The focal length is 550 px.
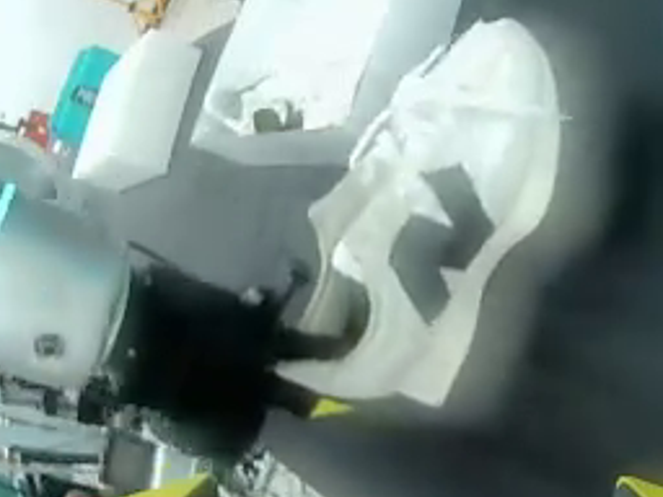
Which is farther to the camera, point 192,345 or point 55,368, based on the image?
point 192,345

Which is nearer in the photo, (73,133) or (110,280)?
(110,280)

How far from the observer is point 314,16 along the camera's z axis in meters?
0.677

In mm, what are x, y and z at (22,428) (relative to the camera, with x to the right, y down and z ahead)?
(-1299, 692, 1901)

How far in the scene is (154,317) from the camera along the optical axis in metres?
0.287

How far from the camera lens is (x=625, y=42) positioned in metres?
0.400

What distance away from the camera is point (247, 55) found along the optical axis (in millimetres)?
795

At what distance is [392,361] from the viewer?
0.352m

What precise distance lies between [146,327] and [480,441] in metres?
0.288

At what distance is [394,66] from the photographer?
52.4 cm

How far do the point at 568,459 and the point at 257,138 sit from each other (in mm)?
499

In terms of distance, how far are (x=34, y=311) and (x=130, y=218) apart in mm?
1111

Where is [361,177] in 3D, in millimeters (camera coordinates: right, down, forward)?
(18, -46, 349)

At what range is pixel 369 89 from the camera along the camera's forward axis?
50.9 cm

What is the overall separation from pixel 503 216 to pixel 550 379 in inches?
5.75

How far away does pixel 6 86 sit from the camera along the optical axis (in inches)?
142.13

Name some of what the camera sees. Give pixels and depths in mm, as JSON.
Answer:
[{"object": "sneaker", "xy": [441, 203], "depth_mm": 333}]

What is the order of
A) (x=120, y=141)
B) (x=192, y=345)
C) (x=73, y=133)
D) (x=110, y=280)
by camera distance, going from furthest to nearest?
(x=73, y=133), (x=120, y=141), (x=192, y=345), (x=110, y=280)
